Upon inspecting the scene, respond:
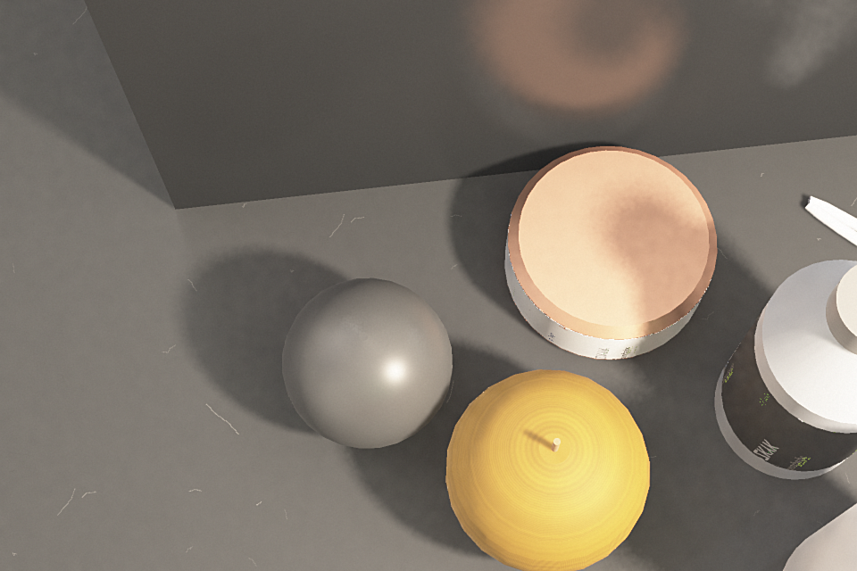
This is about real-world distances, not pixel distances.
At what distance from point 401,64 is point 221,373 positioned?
156 mm

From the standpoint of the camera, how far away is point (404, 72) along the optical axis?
1.672ft

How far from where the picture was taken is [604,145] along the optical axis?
58.9 centimetres

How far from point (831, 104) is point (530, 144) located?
0.127 metres

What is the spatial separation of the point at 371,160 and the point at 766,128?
0.560 ft

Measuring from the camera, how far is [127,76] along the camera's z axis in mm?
489

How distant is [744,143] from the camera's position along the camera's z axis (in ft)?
1.979

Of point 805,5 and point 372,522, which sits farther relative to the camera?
point 372,522

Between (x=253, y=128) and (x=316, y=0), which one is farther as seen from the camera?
(x=253, y=128)

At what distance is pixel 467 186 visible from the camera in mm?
601

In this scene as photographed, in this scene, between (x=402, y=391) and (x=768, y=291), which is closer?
(x=402, y=391)

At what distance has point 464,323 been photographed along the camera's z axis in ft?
1.900

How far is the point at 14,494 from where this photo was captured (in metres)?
0.554

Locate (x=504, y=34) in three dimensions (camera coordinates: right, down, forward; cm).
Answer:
(2.7, -9.0, 49.2)

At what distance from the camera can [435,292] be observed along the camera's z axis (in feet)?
1.916

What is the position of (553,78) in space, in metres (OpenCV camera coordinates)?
(0.048, -0.080, 0.527)

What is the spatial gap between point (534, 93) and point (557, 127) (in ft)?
0.111

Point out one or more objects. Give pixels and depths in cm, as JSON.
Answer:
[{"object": "can", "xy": [609, 252], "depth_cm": 55.3}]
